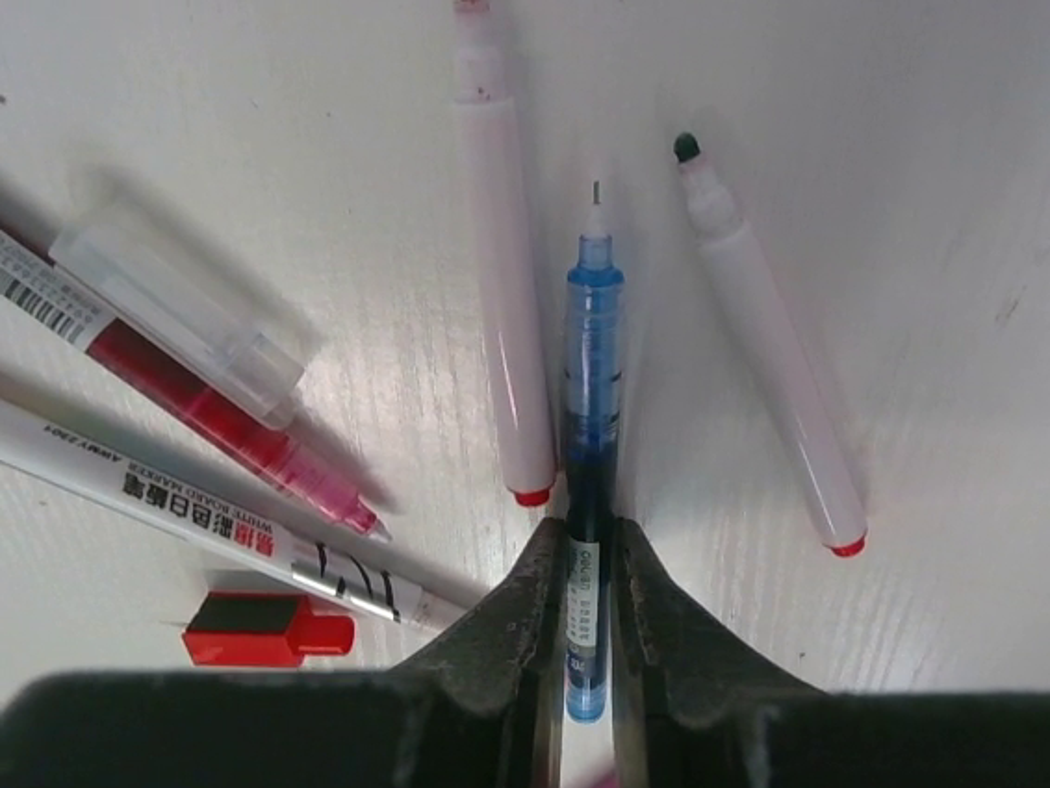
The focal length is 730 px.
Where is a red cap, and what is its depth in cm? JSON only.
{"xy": [236, 629], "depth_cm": 15.4}
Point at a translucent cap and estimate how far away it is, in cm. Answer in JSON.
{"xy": [154, 282], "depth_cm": 11.5}
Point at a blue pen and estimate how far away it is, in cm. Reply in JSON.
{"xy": [596, 282], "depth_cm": 11.3}
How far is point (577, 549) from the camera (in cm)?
14.3
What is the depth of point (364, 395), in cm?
13.3
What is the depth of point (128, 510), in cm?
13.6
